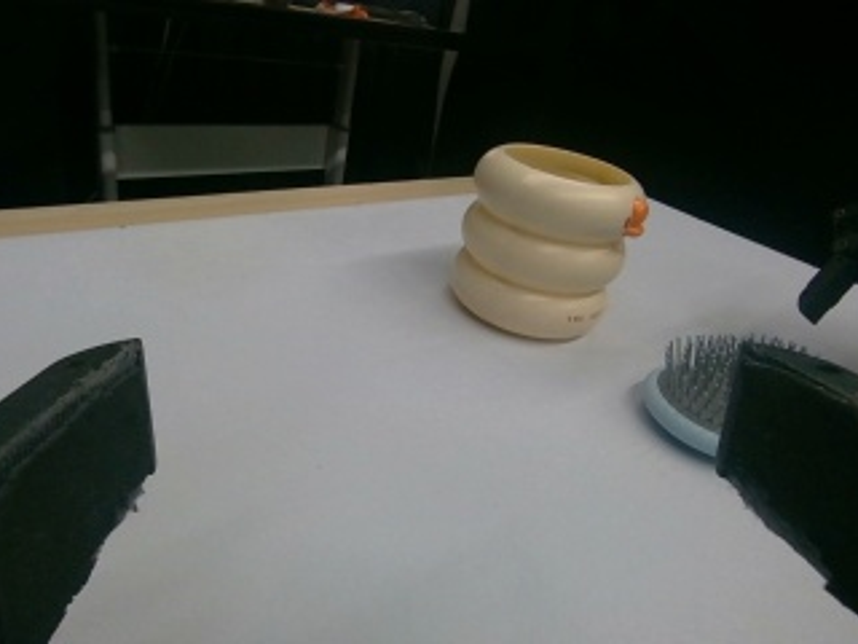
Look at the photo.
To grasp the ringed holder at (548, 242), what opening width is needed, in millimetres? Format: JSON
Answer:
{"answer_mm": 99}
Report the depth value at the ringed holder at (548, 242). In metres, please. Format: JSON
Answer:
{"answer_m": 0.329}
